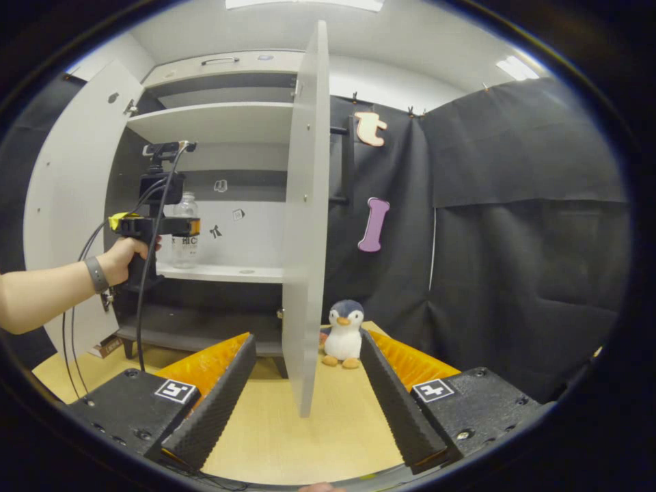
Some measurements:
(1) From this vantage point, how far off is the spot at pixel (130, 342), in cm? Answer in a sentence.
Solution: The z-distance from the camera to the spot at pixel (130, 342) is 35.4 cm.
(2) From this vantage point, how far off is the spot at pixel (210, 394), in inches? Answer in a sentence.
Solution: In camera coordinates, the spot at pixel (210, 394) has a depth of 2.5 in.
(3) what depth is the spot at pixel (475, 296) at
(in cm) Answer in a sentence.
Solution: Measured from the camera, the spot at pixel (475, 296) is 79.5 cm away.
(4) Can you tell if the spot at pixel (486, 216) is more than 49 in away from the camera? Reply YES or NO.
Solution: NO
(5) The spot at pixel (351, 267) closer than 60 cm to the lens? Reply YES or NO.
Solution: NO
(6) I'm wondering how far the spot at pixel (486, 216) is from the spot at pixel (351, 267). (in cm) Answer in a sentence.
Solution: The Euclidean distance from the spot at pixel (351, 267) to the spot at pixel (486, 216) measures 70.2 cm.
